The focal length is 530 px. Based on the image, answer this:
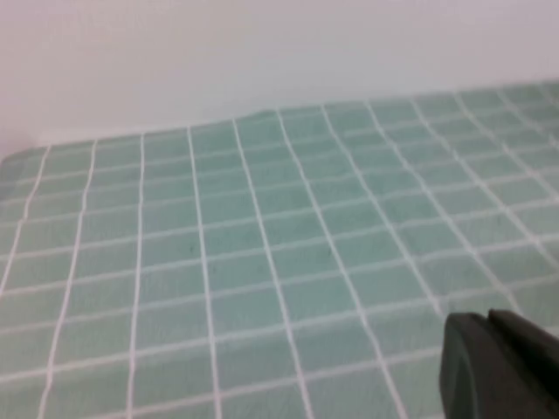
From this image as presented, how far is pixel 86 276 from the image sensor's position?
35.9 centimetres

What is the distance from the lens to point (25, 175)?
1.537 feet

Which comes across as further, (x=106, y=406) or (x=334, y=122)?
(x=334, y=122)

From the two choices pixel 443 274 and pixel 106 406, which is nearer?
pixel 106 406

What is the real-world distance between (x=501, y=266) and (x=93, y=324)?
0.857ft

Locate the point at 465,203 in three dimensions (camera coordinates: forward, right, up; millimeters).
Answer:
(408, 141, 8)

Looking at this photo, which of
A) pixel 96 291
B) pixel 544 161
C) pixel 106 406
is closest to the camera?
pixel 106 406

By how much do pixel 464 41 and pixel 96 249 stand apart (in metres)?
0.406

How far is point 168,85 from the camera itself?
0.504 metres

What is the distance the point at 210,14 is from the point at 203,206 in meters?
0.180

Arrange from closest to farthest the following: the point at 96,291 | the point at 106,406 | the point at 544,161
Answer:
the point at 106,406, the point at 96,291, the point at 544,161

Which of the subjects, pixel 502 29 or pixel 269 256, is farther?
pixel 502 29

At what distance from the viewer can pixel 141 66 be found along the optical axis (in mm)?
488

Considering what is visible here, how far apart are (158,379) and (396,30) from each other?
0.394m

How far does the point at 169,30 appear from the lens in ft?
1.555

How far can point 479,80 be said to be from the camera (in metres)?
0.569

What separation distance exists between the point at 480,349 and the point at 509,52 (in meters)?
0.542

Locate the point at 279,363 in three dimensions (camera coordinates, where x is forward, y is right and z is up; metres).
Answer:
(0.295, -0.001, -0.083)

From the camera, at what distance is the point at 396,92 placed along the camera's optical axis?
0.557 metres

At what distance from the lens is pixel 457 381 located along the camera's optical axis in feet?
0.344

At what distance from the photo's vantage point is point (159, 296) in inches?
13.41

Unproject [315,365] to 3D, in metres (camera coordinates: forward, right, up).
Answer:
(0.294, 0.019, -0.083)

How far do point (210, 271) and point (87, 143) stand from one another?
0.231m
